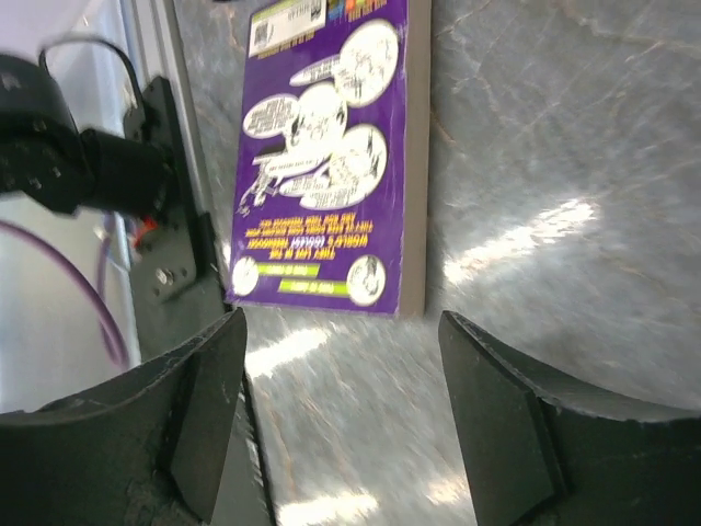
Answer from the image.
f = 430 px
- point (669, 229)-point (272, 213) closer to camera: point (669, 229)
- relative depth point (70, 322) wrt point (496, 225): 0.248 meters
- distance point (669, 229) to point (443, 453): 0.137 meters
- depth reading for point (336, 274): 0.222 meters
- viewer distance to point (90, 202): 0.305 meters
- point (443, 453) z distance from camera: 0.206 meters
